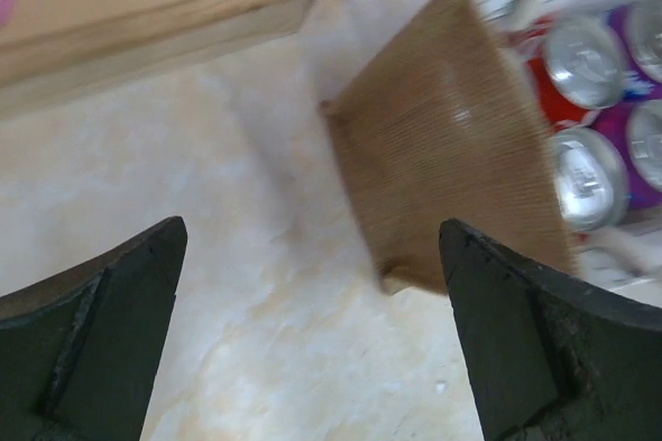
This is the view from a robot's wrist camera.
the purple Fanta can located at 636,23 offset from the gripper tips along pointing direction	149 millimetres
the purple Fanta can located at 636,23 left-right relation to gripper	right
